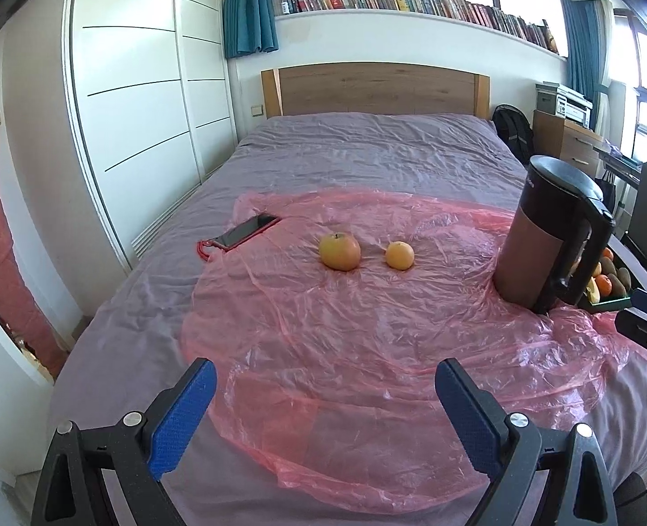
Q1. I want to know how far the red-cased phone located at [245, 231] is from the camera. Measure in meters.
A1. Roughly 0.627m.

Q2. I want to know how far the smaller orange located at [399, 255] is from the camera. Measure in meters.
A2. Roughly 0.466m.

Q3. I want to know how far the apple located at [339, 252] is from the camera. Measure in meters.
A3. Roughly 0.469m.

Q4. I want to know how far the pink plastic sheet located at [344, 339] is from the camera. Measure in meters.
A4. Roughly 0.349m.

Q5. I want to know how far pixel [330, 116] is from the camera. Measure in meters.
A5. Roughly 1.458m.

